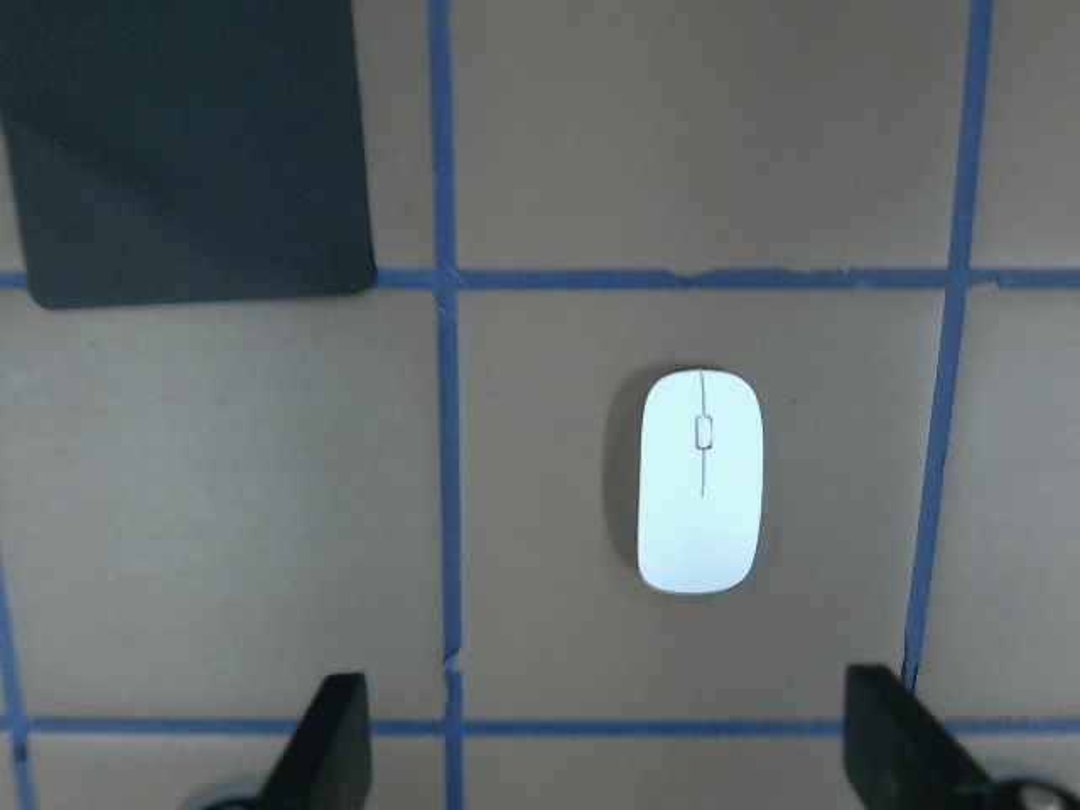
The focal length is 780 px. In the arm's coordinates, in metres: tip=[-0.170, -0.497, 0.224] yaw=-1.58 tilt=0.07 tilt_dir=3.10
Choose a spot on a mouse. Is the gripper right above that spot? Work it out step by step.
Mouse: at (702, 429)
Where the gripper would land: (572, 447)
Error right in the image ≈ 0.059 m
Error up in the image ≈ 0.012 m
Image right, in the arm's axes = (cos(yaw), sin(yaw)) = (cos(-1.58), sin(-1.58)) = (-0.009, -1.000)
Image up, in the arm's axes = (-sin(yaw), cos(yaw)) = (1.000, -0.009)
Move = error right × image right + error up × image up = 0.059 × (-0.009, -1.000) + 0.012 × (1.000, -0.009) = (0.011, -0.059) m
New position = tip + move = (-0.170, -0.497) + (0.011, -0.059) = (-0.159, -0.556) m
Distance to move = √(0.011² + (-0.059)²) = 0.060 m
Lined up (within 0.02 m)? 0.060 ≥ 0.02, so no
